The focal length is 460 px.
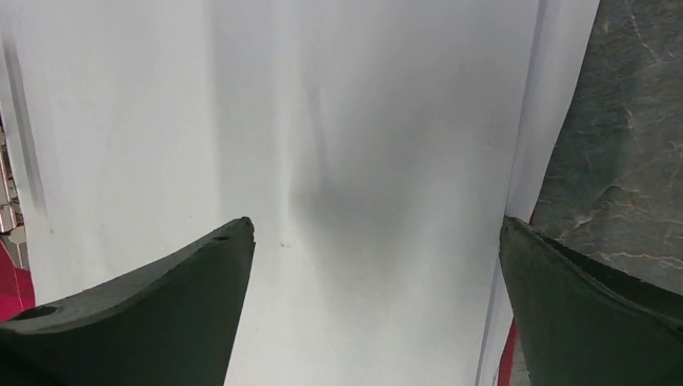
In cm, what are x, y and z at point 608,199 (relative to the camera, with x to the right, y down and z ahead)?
(8.9, 0.2, 14.4)

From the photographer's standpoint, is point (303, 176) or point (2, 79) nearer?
point (303, 176)

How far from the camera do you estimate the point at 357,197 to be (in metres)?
0.17

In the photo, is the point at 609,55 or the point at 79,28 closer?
the point at 609,55

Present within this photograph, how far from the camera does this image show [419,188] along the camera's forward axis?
159 millimetres

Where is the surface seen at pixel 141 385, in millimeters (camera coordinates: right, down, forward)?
(-35, 34, 85)

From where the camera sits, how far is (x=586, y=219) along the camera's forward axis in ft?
0.49

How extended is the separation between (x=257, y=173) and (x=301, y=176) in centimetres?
1.8

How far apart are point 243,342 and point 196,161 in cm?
8.1

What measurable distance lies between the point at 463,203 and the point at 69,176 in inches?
6.57

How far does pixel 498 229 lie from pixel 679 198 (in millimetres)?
58

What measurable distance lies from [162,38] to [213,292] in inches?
4.14

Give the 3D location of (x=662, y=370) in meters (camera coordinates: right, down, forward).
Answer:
(0.046, 0.025, 0.062)

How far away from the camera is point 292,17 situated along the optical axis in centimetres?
15.5

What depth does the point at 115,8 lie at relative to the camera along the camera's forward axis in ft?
0.57

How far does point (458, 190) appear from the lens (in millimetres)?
155

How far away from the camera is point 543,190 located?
150mm

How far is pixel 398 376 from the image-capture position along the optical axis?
18.5cm

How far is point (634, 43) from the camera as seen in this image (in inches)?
5.06

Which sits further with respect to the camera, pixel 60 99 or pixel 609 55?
pixel 60 99

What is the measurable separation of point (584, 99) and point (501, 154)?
0.03m

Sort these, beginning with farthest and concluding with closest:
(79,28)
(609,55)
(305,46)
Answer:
1. (79,28)
2. (305,46)
3. (609,55)

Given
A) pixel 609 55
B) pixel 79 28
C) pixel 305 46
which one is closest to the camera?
pixel 609 55
